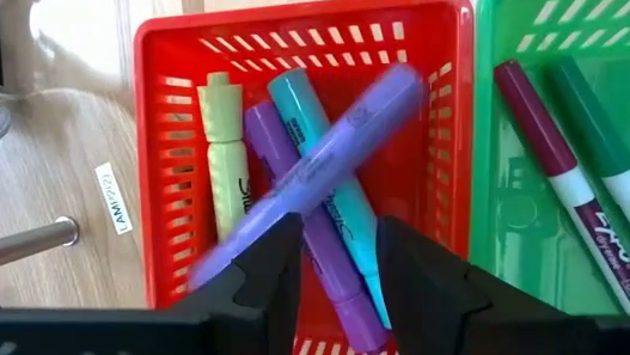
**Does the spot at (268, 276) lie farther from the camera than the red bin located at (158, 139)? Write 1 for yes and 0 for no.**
0

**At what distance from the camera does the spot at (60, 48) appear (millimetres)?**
211 millimetres

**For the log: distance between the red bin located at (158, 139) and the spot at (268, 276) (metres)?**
0.100 metres

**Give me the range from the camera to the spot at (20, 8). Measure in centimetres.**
21.5 centimetres

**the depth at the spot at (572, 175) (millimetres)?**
141 millimetres

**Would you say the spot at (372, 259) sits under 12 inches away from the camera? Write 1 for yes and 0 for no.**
1

